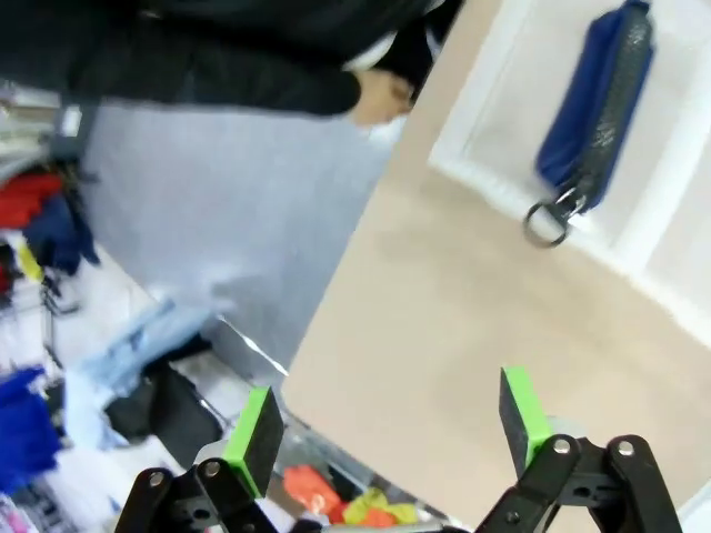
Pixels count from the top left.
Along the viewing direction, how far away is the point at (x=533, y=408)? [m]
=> 0.110 meters.
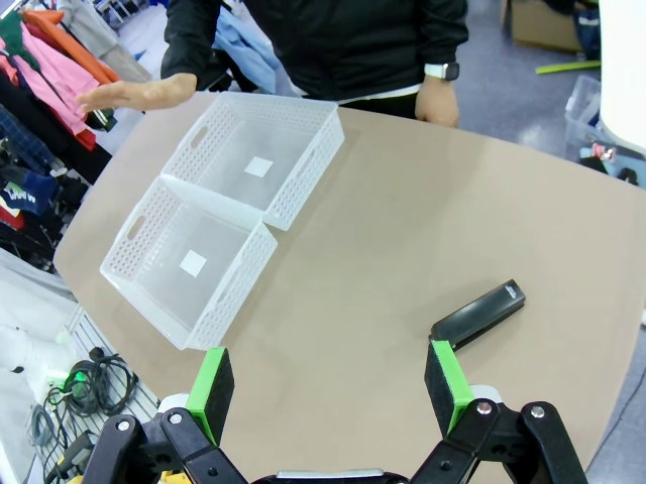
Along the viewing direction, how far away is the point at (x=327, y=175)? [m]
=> 0.577 meters.
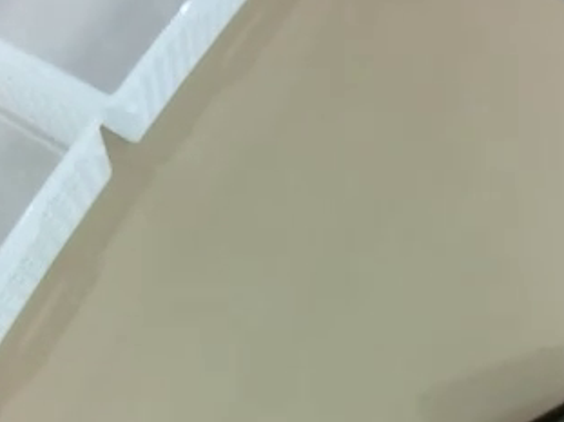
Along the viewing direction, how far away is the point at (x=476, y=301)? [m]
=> 0.360 meters.
